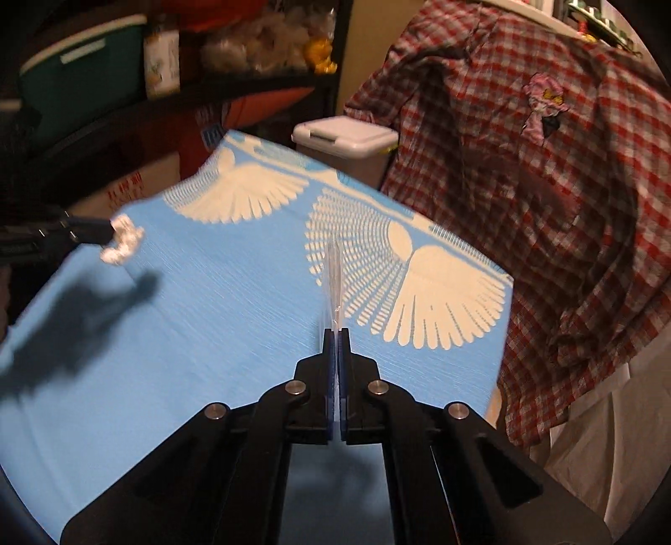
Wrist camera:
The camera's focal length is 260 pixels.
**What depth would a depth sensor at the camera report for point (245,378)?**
176mm.

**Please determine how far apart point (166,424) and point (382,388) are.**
168mm.

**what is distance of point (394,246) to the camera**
294mm.

